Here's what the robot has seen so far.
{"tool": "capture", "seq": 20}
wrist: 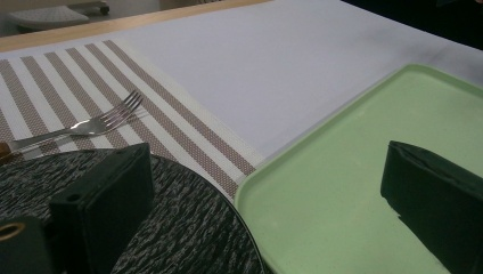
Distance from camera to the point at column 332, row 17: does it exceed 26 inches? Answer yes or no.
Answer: no
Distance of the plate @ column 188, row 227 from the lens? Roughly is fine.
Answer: 6 inches
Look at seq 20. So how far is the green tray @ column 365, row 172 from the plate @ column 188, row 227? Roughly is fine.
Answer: 6 inches
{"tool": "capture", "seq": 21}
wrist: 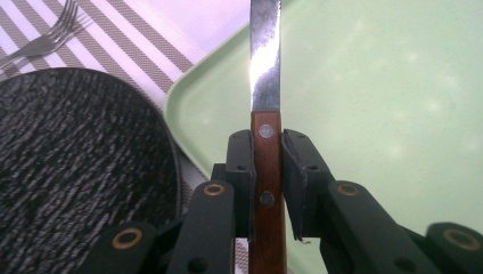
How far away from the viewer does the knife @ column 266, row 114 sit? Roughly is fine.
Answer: 4 inches
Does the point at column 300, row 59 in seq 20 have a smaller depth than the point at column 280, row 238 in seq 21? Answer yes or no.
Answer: no
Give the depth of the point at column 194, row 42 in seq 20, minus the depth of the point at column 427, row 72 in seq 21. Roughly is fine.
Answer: 7 inches
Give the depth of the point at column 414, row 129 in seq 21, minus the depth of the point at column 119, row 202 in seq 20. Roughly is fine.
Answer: 4 inches
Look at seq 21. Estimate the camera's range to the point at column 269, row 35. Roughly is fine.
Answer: 4 inches
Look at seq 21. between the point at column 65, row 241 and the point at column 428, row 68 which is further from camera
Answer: the point at column 428, row 68
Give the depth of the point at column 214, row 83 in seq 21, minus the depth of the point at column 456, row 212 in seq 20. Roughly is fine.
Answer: 5 inches
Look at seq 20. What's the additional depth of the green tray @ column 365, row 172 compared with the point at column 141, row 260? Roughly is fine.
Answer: 3 inches
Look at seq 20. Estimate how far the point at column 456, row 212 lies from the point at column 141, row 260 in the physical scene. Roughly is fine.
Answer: 6 inches
